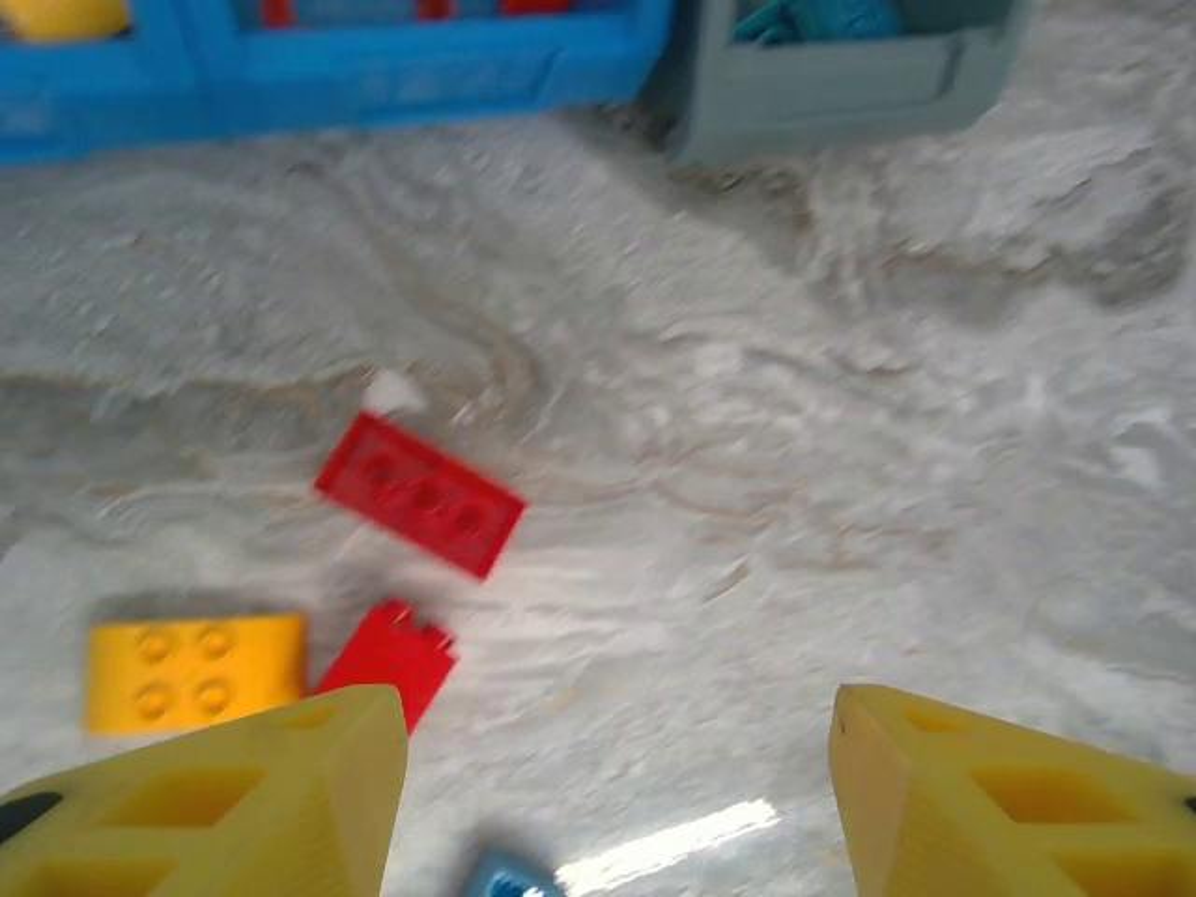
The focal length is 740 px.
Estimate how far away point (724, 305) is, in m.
0.313
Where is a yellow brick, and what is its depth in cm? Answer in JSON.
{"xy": [163, 673], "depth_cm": 21.5}
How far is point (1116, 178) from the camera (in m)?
0.399
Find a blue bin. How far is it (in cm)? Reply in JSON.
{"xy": [359, 64], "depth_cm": 22.6}
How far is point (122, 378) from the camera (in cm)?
24.2
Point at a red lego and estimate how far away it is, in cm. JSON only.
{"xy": [384, 475], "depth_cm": 24.0}
